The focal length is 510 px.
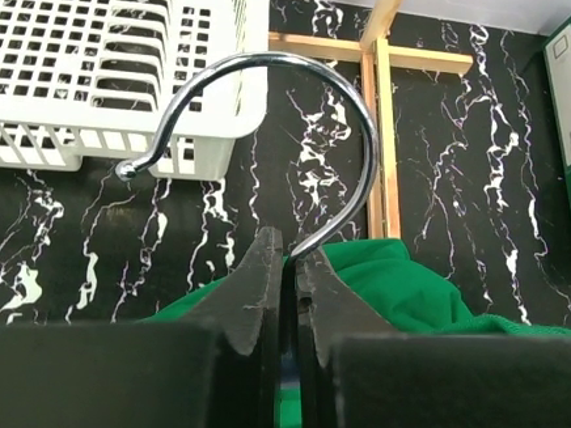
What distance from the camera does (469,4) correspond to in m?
0.653

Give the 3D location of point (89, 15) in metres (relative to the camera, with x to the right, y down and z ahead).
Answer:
(-0.225, -0.229, 0.576)

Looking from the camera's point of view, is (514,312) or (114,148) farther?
(514,312)

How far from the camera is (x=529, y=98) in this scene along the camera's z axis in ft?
2.105

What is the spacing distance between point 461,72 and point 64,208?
0.495 metres

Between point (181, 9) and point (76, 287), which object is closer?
point (76, 287)

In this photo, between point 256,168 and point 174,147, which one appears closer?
point 174,147

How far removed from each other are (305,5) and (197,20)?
0.483 feet

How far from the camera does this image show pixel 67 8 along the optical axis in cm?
58.0

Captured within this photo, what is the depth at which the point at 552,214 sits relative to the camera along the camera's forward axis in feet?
1.889

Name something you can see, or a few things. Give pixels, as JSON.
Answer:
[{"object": "hanger", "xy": [259, 58]}]

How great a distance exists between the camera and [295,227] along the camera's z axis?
0.525 m

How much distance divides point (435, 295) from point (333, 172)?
0.179 metres

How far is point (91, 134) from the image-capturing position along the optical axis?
437mm

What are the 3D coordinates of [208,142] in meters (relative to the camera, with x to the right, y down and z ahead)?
(-0.064, -0.061, 0.428)

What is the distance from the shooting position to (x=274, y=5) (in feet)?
2.108

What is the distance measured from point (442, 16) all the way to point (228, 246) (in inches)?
17.25

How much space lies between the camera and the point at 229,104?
538 millimetres
